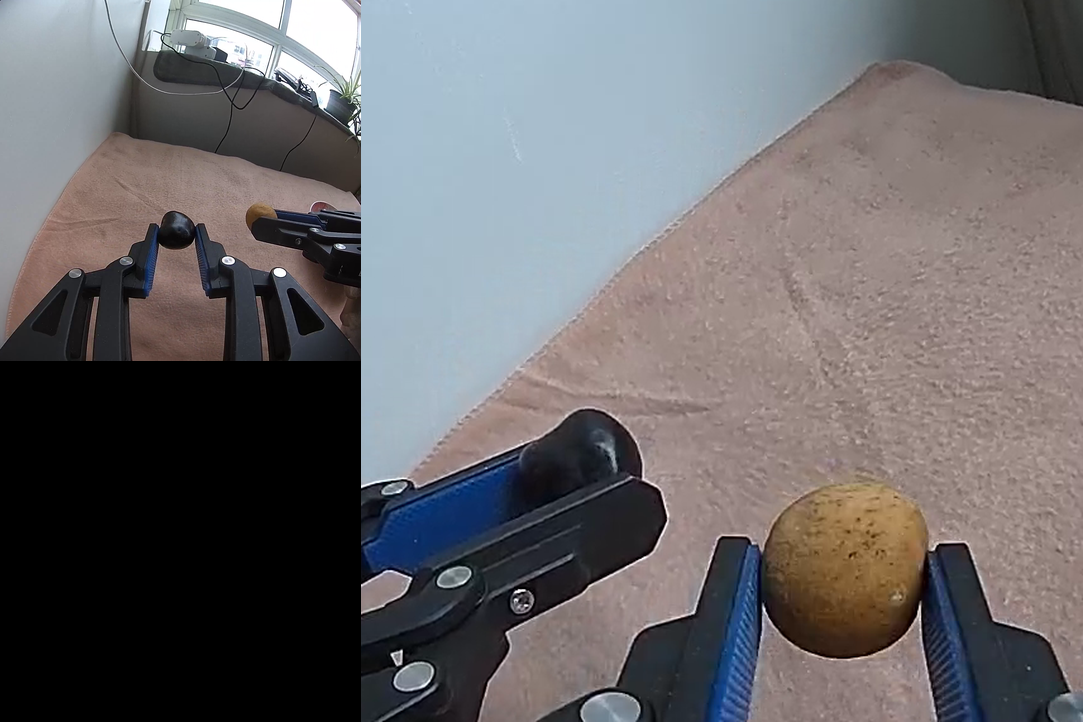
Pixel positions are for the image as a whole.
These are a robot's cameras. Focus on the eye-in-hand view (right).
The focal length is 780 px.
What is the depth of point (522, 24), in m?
0.255
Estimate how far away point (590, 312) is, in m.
0.317
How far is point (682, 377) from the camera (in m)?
0.283
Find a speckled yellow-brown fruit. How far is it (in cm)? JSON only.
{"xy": [848, 588], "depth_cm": 11.0}
